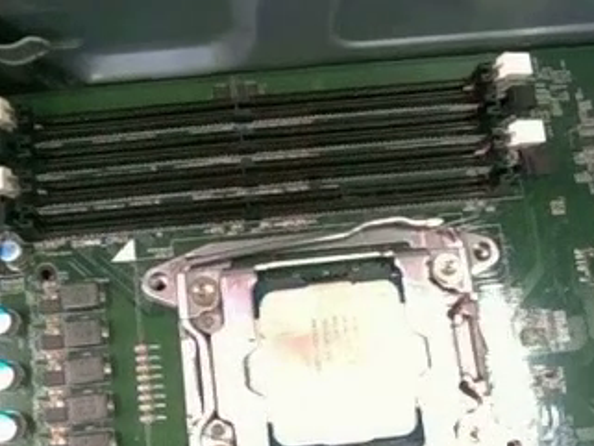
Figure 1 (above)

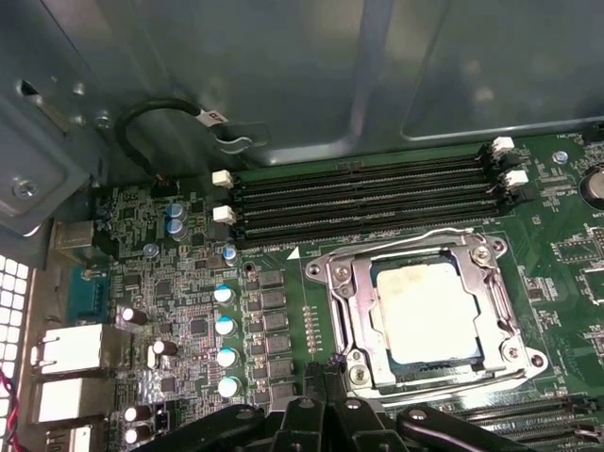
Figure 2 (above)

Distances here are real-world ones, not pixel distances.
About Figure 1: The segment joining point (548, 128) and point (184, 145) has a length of 0.111 metres.
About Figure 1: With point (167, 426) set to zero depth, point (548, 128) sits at 0.035 metres.
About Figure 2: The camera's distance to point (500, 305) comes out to 0.175 metres.
